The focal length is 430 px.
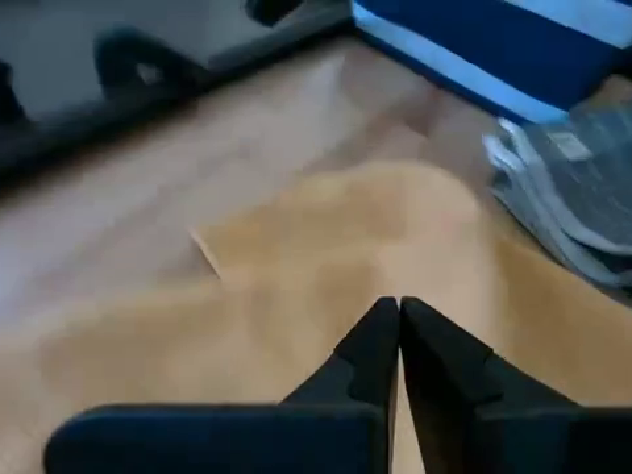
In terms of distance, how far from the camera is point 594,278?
0.260m

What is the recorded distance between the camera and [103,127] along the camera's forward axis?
310mm

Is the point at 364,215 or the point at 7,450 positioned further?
the point at 364,215

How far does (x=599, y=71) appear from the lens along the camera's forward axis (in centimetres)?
30.5

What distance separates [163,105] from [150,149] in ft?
0.139

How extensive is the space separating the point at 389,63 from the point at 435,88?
5.7 cm

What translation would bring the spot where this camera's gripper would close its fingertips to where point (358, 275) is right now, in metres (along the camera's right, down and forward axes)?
(0.003, 0.002, 0.130)

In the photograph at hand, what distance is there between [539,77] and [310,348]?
0.962 ft

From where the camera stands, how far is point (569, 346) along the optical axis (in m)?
0.218

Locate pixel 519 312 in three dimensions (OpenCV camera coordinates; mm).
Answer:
(115, 43, 229)

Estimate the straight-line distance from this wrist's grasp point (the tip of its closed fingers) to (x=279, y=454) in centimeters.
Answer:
7.6

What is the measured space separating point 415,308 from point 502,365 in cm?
2.9

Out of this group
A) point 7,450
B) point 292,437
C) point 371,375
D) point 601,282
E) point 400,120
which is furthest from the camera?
point 400,120

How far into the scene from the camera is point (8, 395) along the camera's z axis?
7.92 inches

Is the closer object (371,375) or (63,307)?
(371,375)

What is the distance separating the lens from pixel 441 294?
231mm

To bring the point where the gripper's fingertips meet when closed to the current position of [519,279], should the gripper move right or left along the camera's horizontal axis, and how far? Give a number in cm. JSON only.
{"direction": "right", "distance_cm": 9.8}

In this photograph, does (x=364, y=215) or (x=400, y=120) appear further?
(x=400, y=120)

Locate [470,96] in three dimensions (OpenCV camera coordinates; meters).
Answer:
(0.147, -0.133, 0.391)

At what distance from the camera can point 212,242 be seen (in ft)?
0.837

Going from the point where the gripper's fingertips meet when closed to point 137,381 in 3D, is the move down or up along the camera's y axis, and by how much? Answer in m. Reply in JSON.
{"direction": "down", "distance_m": 0.046}

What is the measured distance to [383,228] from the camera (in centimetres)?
26.1

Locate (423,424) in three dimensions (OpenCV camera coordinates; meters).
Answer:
(0.021, 0.037, 0.081)

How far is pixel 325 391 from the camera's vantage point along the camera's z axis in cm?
6.0

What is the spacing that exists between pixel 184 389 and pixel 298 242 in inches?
3.90

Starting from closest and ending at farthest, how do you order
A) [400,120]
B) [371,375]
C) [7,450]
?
1. [371,375]
2. [7,450]
3. [400,120]

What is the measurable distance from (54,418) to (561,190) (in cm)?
33.2
